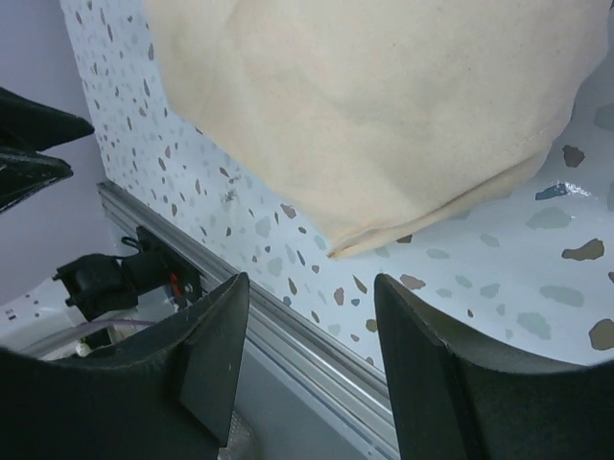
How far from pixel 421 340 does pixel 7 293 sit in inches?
35.58

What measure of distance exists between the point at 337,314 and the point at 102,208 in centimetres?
66.3

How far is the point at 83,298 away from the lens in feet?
1.66

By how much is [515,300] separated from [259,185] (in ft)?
0.80

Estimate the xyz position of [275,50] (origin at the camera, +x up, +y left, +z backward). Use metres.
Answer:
(0.104, 0.022, -0.209)

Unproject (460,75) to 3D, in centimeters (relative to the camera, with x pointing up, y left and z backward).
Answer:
(5.8, -5.2, -13.5)

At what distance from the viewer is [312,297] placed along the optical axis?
0.38 m

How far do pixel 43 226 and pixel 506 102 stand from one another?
0.85m

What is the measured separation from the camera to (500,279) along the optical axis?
0.741 feet

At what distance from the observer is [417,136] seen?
168mm

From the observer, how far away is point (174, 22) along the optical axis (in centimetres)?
25.3

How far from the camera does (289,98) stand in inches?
8.91

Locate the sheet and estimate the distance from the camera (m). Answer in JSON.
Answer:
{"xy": [384, 106], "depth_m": 0.172}

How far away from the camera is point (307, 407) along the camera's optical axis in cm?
45.7

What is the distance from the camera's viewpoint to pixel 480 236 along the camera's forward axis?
226mm

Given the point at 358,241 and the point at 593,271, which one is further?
the point at 358,241

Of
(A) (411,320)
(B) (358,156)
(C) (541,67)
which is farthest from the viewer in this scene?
(B) (358,156)

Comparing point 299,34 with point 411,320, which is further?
point 299,34
